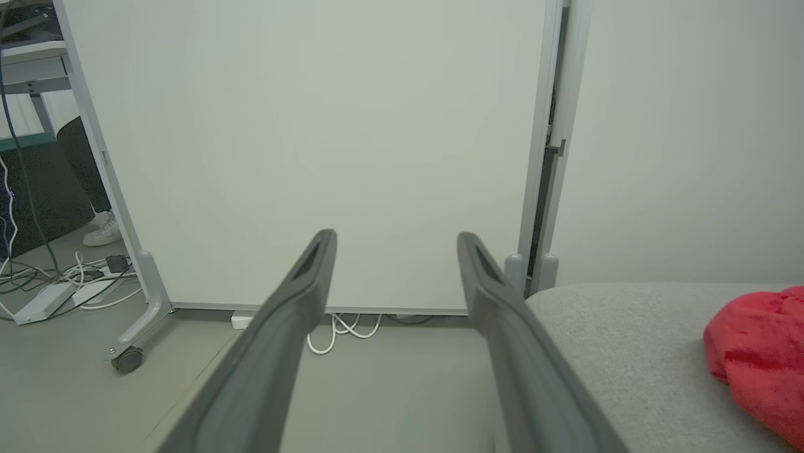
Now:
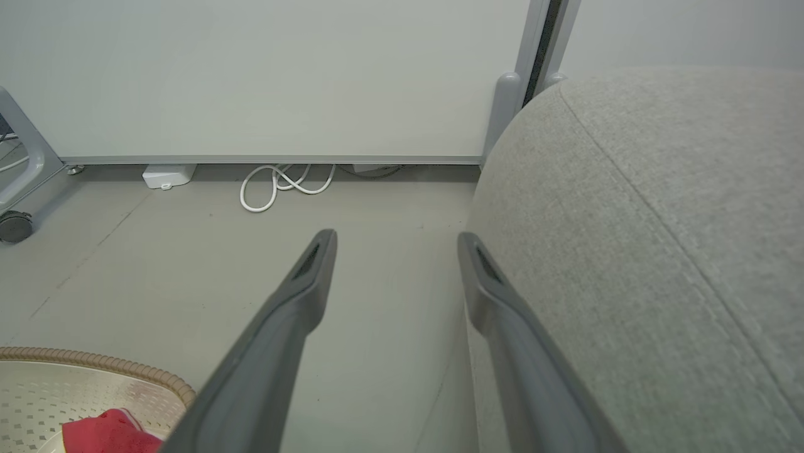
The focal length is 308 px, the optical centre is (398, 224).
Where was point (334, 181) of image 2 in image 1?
[381, 326]
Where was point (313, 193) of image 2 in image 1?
[364, 337]
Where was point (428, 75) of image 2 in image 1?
[455, 255]
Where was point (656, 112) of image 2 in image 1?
[582, 334]
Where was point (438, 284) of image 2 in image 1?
[471, 425]
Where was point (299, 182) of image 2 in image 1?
[353, 327]
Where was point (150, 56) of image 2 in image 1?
[265, 241]
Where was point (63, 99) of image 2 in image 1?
[191, 263]
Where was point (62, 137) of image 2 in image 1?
[178, 288]
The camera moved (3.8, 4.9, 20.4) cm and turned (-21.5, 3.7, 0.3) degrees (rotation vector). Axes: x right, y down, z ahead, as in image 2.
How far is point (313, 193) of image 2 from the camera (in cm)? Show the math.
In image 1: (364, 337)
Lens distortion: small
With the camera's turn undone = (364, 337) rotated by (21.5, -3.7, -0.3) degrees = (346, 217)
Parallax in x = 346 - 313 = 33 px
Pixels from centre = 346 - 398 = -52 px
Depth = (focal length * move right - pixels from centre * move ahead) / parallax = (308 * 3.8 - (-52) * 20.4) / 33 = (1170.4 - (-1060.8)) / 33 = 2231.2 / 33 = 67.6 cm
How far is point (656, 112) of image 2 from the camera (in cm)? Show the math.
In image 1: (582, 334)
Lens distortion: too large to triangulate
Depth by eye: about 16.3 cm
